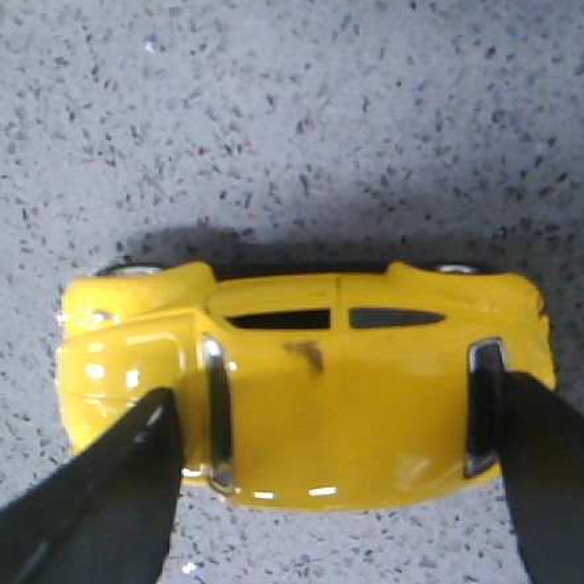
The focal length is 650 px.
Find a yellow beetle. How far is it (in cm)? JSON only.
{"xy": [321, 385], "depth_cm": 11.6}
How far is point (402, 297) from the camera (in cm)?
12.4
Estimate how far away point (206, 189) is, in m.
0.152
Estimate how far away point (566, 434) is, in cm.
9.0
